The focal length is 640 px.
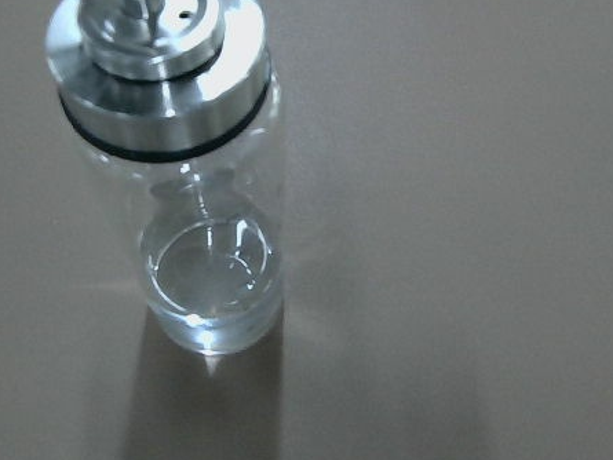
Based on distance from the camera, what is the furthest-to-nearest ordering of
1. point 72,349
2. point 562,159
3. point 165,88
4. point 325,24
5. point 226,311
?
point 325,24 > point 562,159 > point 72,349 > point 226,311 > point 165,88

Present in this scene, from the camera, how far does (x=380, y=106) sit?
34.1 centimetres

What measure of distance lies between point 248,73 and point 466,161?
20.7 centimetres

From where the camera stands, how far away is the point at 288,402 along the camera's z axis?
27.2 cm

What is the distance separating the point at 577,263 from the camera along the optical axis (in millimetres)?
307

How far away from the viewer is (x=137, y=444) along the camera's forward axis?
0.261 m

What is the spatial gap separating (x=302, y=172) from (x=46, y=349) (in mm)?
144

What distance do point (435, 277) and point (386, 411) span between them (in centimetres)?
6.6

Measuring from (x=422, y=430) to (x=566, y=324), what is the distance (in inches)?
3.28

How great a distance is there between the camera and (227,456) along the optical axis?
26.1 centimetres

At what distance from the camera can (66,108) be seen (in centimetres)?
14.3

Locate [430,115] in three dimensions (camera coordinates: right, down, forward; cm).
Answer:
(6.6, -6.2, 34.0)

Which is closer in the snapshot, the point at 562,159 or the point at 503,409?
the point at 503,409

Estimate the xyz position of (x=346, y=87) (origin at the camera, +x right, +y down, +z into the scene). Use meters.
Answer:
(0.022, -0.078, 0.345)

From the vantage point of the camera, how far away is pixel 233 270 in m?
0.224

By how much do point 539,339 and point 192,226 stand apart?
0.177m

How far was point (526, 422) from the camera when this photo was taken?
0.900 feet

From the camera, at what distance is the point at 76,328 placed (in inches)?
11.00

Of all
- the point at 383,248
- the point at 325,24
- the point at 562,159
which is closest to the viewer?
the point at 383,248

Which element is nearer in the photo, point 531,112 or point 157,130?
point 157,130

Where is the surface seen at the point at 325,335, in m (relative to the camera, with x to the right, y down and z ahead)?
(0.008, 0.046, 0.285)

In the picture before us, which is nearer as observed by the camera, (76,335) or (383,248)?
(76,335)

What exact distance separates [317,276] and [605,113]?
18.4 centimetres
